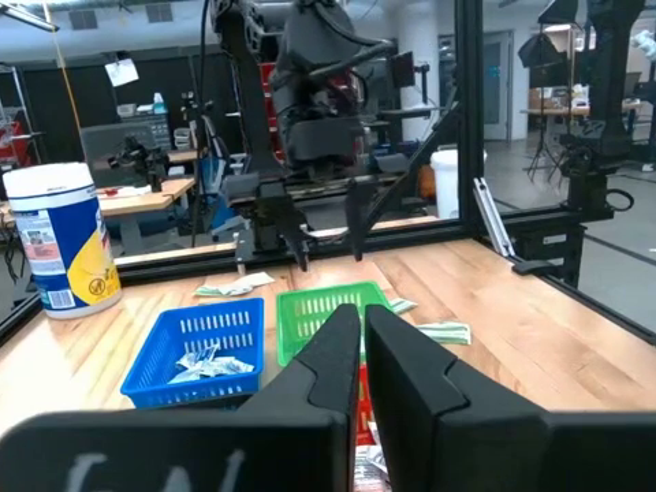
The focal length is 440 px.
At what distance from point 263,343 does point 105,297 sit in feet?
1.06

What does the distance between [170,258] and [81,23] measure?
364.1 cm

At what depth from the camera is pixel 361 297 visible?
1.620 ft

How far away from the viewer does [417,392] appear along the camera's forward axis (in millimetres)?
66

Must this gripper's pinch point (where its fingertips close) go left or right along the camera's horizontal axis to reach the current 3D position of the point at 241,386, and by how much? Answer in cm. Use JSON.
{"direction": "left", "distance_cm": 7.6}

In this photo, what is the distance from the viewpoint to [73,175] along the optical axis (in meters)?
0.58

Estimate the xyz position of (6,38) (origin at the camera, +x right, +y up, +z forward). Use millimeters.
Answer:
(-2471, 1589, 3350)

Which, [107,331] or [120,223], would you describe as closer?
[107,331]

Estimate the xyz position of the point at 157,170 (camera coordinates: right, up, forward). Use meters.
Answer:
(-0.792, 0.352, 2.049)

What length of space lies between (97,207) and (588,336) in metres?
0.62

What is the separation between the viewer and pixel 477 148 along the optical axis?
74.4cm

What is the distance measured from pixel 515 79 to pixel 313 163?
393.8 centimetres

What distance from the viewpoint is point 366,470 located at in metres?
0.28

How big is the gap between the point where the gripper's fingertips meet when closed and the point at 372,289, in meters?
0.37

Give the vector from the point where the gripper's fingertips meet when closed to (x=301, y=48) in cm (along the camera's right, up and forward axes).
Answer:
(-3.1, 18.0, 25.0)

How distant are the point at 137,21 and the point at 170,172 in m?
2.00

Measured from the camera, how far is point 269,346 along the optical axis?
1.583 feet

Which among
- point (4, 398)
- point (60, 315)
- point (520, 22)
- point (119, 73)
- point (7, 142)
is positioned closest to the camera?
point (4, 398)

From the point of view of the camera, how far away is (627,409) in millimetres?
343

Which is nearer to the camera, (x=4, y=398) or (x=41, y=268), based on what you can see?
(x=4, y=398)

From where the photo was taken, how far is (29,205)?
1.774ft

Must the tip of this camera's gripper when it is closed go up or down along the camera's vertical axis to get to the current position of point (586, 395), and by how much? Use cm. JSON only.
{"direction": "down", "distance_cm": 10.3}

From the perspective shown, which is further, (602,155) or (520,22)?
(520,22)

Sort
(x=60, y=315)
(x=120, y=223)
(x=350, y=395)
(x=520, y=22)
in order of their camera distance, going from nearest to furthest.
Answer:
(x=350, y=395) → (x=60, y=315) → (x=120, y=223) → (x=520, y=22)

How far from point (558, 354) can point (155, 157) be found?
80.57 inches

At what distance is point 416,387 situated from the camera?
0.221ft

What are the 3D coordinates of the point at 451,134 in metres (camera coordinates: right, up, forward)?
(0.210, 0.190, 0.757)
